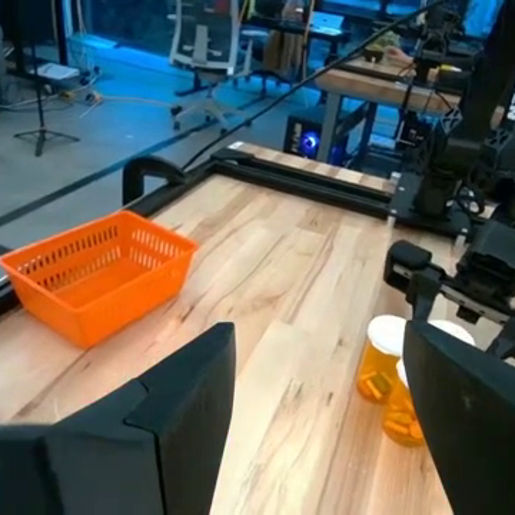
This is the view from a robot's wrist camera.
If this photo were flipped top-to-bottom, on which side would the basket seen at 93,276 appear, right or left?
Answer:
Left
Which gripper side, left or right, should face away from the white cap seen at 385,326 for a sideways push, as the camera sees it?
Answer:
Left
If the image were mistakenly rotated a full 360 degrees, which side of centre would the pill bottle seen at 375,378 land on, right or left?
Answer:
Right
